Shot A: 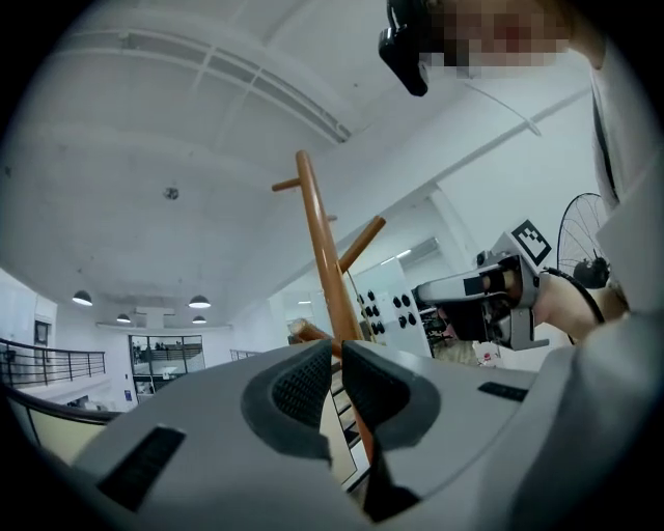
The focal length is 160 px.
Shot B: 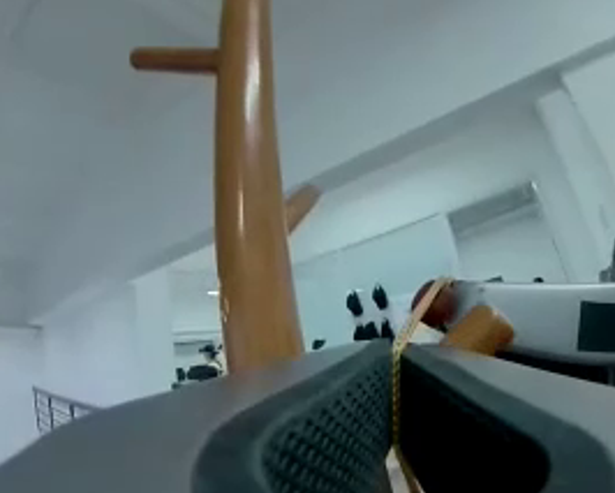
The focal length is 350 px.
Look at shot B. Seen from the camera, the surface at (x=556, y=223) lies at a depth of 2.5 metres.
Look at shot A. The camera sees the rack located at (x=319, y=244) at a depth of 0.2 metres.
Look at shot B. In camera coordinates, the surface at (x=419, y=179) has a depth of 3.4 metres.
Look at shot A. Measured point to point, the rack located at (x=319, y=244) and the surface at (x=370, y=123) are 2.2 metres apart.
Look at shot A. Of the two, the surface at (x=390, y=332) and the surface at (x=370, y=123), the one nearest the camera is the surface at (x=370, y=123).
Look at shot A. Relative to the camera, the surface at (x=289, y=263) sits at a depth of 2.4 metres.
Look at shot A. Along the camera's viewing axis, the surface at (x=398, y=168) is 1.3 metres out.
